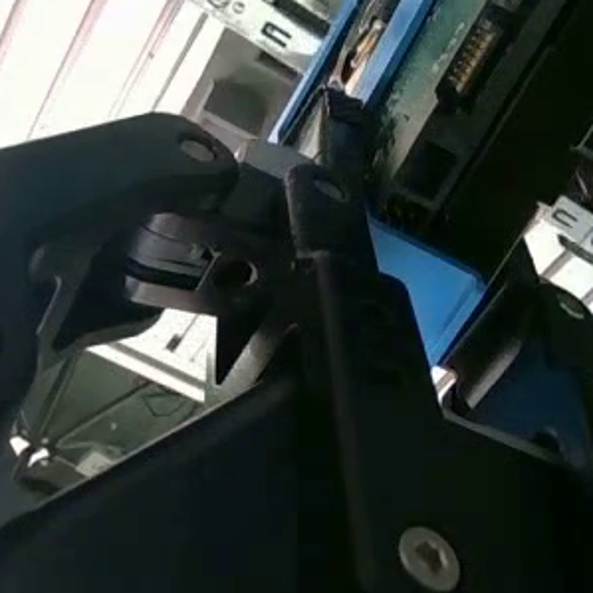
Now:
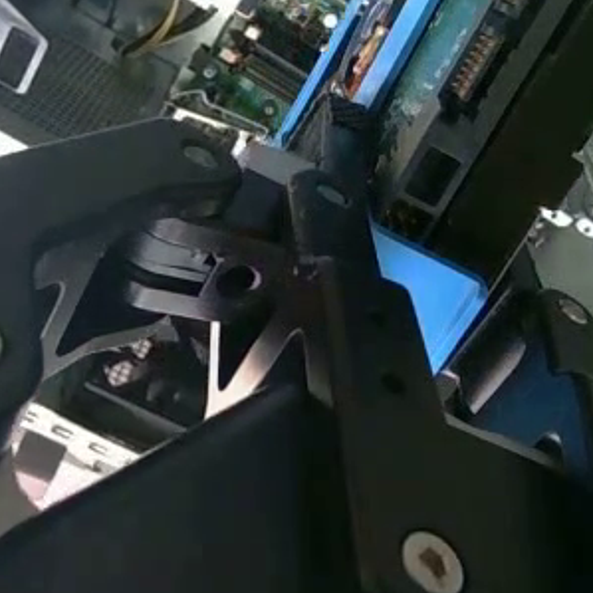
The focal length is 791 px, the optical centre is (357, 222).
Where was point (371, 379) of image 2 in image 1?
on the gripper
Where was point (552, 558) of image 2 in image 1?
on the gripper
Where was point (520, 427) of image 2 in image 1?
on the gripper
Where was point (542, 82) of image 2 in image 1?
moved
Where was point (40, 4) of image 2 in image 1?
out of view
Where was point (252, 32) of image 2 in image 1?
out of view
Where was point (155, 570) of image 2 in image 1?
on the gripper
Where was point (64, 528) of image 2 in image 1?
on the gripper
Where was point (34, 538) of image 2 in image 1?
on the gripper
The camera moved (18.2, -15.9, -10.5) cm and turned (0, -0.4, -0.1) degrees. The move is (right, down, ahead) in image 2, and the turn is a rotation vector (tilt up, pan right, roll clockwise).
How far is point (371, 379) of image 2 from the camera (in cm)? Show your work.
Match in image 1: it moves with the camera, so can't triangulate
Depth by eye ~ 8.1 cm
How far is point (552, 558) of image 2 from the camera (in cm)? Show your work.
Match in image 1: it moves with the camera, so can't triangulate
Depth by eye ~ 7.8 cm
